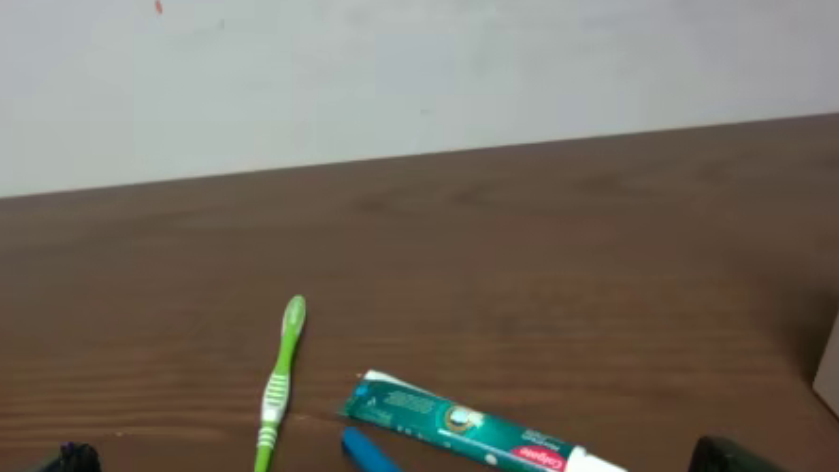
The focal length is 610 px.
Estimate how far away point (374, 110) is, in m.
0.58
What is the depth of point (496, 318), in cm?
38.2
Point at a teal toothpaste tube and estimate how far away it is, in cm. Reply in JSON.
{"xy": [389, 403], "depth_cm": 31.6}
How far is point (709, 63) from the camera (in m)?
0.56
